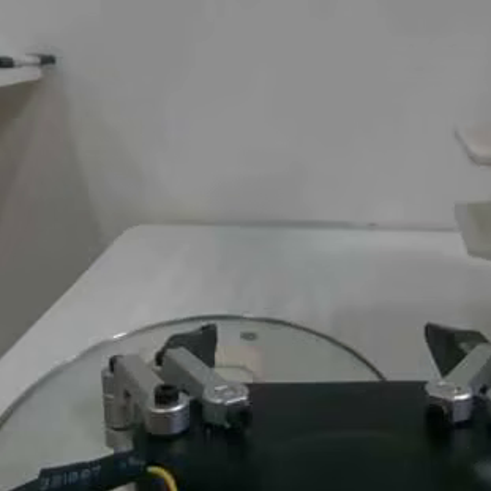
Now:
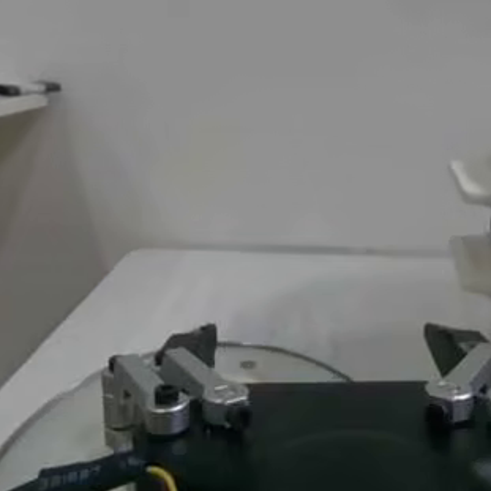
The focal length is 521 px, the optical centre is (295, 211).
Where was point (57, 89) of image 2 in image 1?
[52, 61]
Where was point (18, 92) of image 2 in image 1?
[11, 64]
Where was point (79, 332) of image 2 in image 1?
[78, 306]
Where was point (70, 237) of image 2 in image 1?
[68, 213]
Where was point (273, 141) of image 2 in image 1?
[273, 113]
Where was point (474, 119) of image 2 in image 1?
[478, 89]
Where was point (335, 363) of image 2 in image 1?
[339, 336]
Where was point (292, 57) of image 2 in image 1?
[292, 26]
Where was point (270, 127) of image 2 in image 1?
[270, 98]
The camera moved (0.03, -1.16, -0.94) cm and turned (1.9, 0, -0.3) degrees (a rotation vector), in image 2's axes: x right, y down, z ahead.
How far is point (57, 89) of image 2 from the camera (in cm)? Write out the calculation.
In image 1: (52, 61)
Lens distortion: small
Without the rotation = (52, 61) rotated by (-1.9, 0, 0.3) degrees = (55, 78)
Disparity in y = 78 - 89 = -11 px
Pixels from centre = 78 - 211 = -133 px
Depth = (focal length * move down - pixels from centre * move ahead) / disparity = (521 * (-1.16) - (-133) * (-0.94)) / (-11) = (-604.36 - 125.02) / (-11) = -729.38 / (-11) = 66.3 cm
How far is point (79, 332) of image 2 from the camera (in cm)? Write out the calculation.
In image 1: (78, 306)
Lens distortion: small
Without the rotation = (78, 306) rotated by (-1.9, 0, 0.3) degrees = (76, 323)
Disparity in y = 323 - 332 = -9 px, too small to triangulate
Depth by eye ~ 52.6 cm
